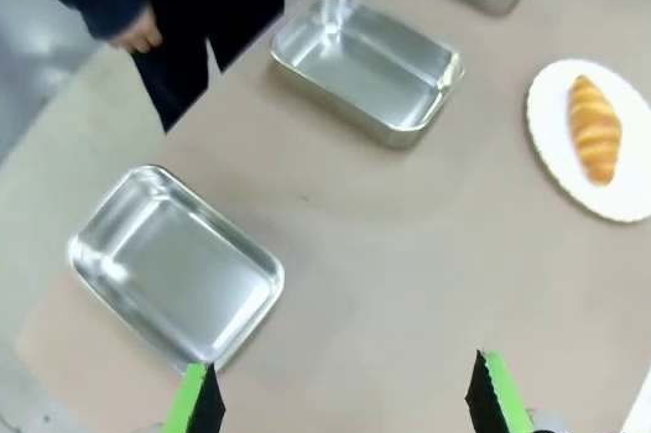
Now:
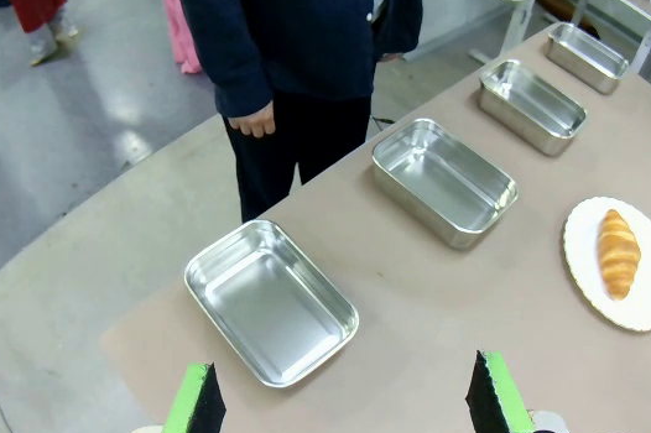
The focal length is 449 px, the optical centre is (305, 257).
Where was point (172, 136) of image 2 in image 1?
[84, 60]
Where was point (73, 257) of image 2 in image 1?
[11, 216]
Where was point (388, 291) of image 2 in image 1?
[317, 217]
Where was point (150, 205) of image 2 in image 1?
[75, 139]
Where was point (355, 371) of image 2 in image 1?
[294, 326]
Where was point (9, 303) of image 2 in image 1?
out of view
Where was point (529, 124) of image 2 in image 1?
out of view
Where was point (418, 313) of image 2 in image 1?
[359, 239]
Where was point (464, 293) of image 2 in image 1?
[413, 203]
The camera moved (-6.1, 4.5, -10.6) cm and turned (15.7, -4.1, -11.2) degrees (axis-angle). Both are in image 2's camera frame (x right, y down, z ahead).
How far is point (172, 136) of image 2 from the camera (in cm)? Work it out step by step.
Same point in image 1: (84, 60)
Lens distortion: too large to triangulate
Depth by eye ≈ 192.8 cm
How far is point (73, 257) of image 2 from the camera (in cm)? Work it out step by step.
Same point in image 1: (11, 216)
Lens distortion: too large to triangulate
Depth by eye ≈ 162.5 cm
